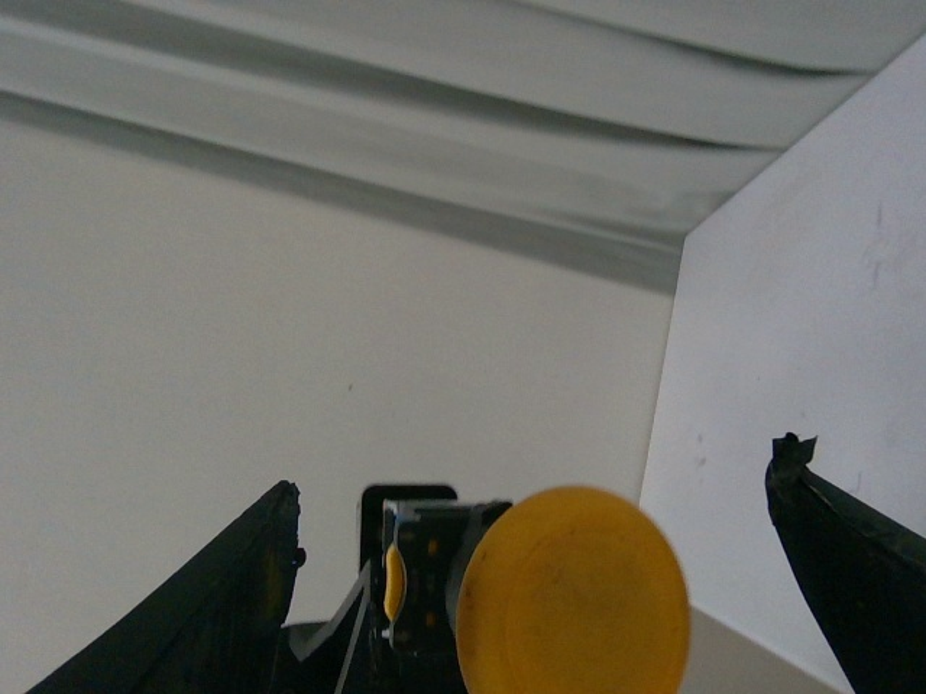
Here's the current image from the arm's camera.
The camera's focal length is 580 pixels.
The sideways correction needed to align the end effector with the round yellow cap at [573, 603] is 7mm to the right.
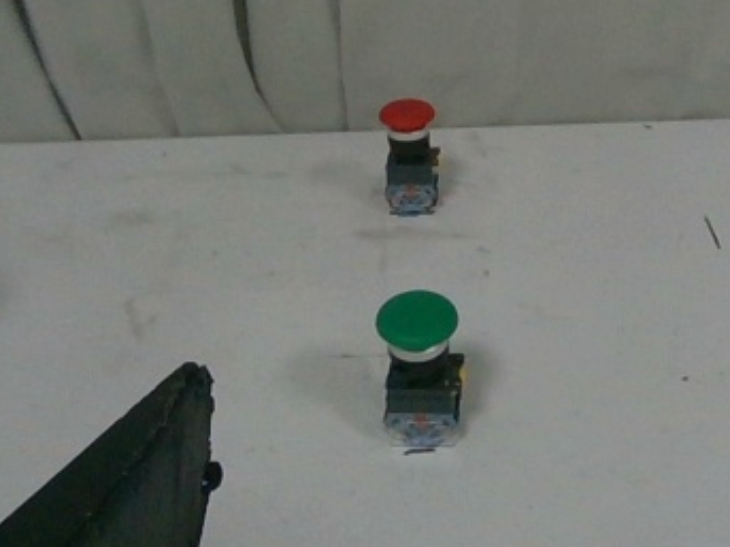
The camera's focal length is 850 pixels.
The sideways correction needed to align the end effector with the green-capped button is 28mm to the left.
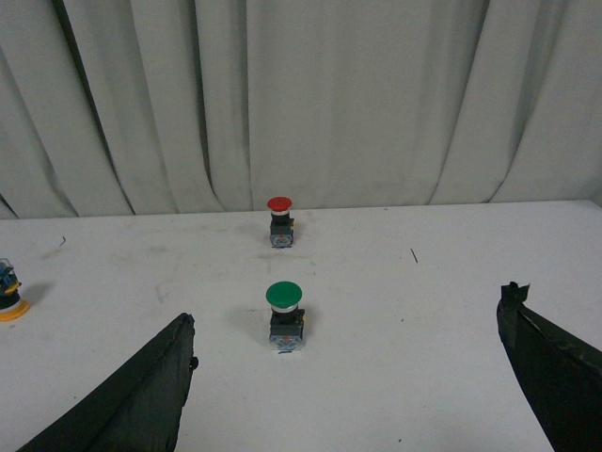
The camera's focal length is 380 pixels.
The sideways correction needed to align the end effector with the green-capped button is 28mm to the left.
